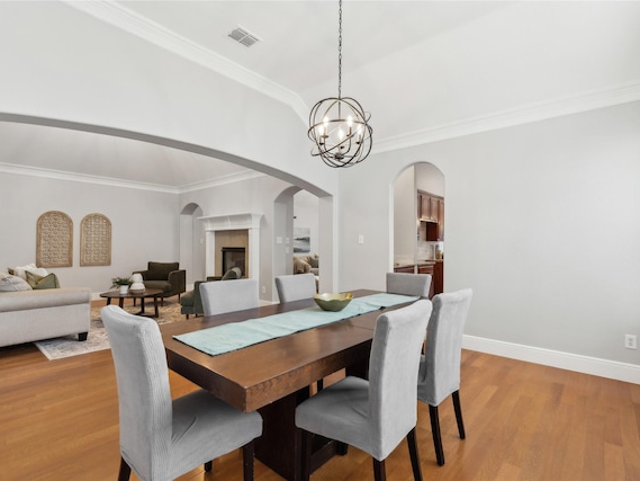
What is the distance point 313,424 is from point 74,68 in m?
3.05

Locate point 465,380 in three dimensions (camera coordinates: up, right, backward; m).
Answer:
(-1.25, 1.30, -2.94)

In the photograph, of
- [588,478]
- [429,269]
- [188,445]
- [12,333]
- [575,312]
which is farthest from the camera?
[429,269]

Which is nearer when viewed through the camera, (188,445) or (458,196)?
(188,445)

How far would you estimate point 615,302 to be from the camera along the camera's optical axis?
9.52 feet

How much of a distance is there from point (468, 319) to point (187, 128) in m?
3.61

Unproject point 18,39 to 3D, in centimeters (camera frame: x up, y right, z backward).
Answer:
(140, -210, -245)

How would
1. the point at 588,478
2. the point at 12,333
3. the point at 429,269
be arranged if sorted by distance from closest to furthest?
the point at 588,478
the point at 12,333
the point at 429,269

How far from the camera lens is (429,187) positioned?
672cm

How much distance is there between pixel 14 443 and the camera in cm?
213

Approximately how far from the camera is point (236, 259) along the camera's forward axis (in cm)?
736

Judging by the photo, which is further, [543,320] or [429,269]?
[429,269]

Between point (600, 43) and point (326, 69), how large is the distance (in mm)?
2470

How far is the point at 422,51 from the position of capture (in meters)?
3.25

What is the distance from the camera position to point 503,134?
3544 millimetres

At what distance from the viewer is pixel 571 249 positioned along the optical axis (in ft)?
10.2

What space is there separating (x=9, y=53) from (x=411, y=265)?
5.06 m

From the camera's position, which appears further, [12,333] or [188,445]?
[12,333]

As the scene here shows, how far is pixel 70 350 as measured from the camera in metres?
3.89

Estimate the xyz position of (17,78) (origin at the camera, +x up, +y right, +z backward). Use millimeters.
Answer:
(1127, -2098, -2437)

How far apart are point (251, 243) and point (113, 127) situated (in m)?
3.93

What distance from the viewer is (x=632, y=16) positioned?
244 cm

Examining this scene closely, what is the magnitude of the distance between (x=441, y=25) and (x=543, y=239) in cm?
226
